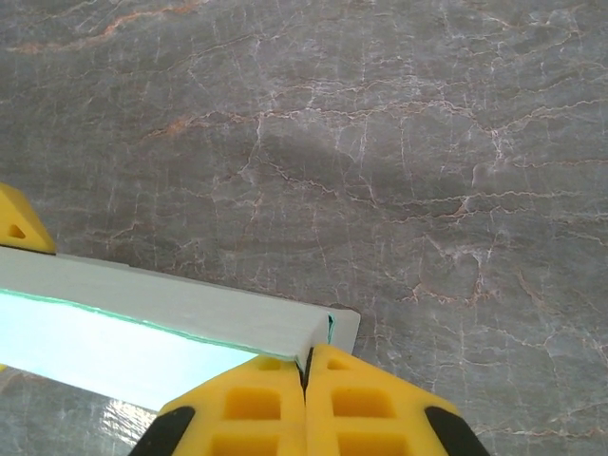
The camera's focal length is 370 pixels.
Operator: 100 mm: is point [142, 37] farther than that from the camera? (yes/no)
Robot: yes
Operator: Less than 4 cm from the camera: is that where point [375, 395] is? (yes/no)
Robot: no
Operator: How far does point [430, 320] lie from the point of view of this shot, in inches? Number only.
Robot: 8.0
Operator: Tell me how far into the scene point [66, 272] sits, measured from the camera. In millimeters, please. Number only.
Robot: 126
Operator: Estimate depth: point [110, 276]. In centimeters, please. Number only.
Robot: 12.5
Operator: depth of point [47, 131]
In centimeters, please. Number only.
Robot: 28.3
